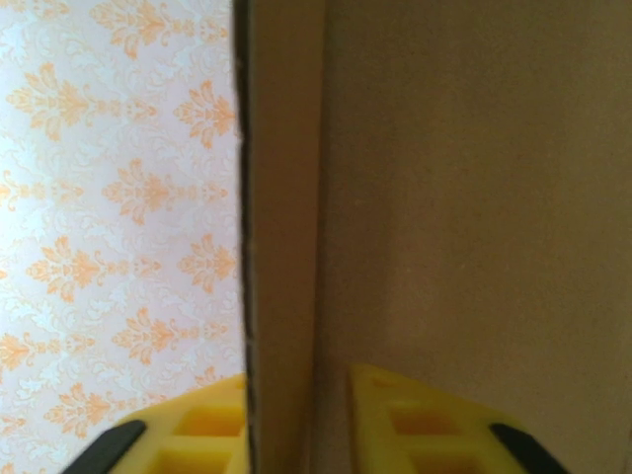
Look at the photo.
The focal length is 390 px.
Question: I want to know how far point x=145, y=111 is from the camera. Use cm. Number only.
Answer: 33.8

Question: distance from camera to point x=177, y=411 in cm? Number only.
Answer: 7.0

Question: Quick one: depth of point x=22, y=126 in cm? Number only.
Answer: 31.1

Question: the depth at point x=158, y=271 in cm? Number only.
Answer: 37.1

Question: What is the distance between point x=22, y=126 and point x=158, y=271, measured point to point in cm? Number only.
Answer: 16.1

